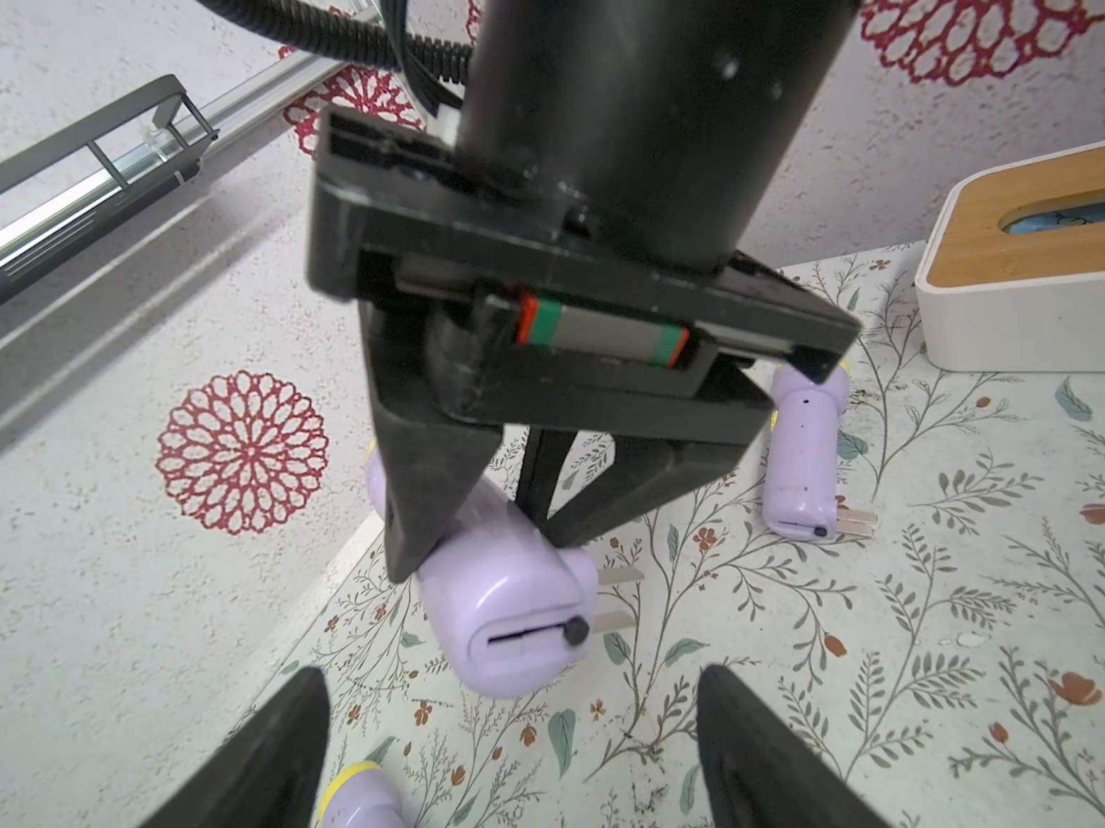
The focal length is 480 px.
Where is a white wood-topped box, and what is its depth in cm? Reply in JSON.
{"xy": [1079, 278], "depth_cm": 23.7}
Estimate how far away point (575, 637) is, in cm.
11.3
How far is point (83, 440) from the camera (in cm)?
43.4
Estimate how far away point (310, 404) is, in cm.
55.6
